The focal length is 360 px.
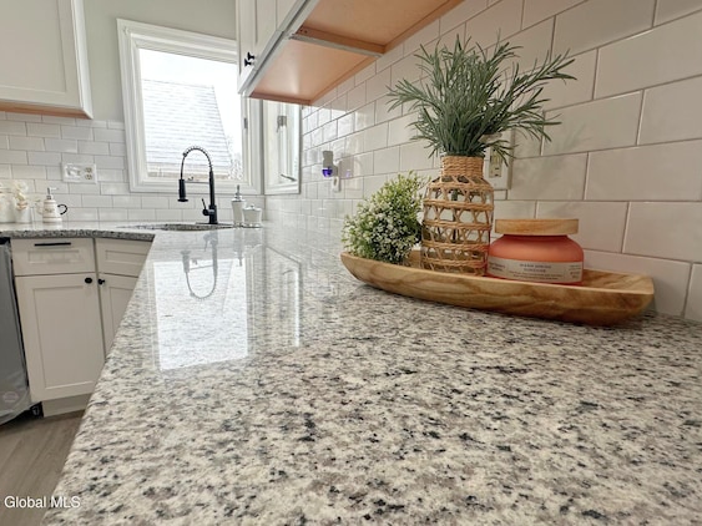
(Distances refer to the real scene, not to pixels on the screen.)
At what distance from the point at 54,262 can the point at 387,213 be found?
1.85 metres

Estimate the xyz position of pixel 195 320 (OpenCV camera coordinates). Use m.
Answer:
(-0.22, 0.08, 0.50)

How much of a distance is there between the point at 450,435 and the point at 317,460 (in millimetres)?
99

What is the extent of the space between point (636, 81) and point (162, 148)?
266 cm

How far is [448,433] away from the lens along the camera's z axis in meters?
0.26

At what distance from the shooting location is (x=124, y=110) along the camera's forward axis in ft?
7.59

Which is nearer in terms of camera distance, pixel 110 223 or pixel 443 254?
pixel 443 254

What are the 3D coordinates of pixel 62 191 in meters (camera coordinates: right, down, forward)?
(-1.79, -0.45, 2.24)

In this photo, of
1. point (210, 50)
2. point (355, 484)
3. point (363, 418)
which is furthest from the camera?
point (210, 50)

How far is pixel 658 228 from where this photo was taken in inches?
22.3

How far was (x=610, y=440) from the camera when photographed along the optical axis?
0.85 ft

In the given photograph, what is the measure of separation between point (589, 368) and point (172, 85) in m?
2.88

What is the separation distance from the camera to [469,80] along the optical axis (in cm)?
59

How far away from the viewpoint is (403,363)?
0.38 m

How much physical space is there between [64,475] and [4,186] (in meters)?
2.64

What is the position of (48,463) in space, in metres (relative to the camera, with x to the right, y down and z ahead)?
(-1.31, 0.86, 1.55)

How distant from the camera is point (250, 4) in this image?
146 centimetres

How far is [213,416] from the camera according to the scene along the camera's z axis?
28cm

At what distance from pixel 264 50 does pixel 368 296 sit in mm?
1052

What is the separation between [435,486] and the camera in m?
0.21

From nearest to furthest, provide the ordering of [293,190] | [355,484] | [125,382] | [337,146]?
[355,484], [125,382], [337,146], [293,190]

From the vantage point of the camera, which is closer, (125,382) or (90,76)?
(125,382)

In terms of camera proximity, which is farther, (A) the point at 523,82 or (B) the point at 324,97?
(B) the point at 324,97
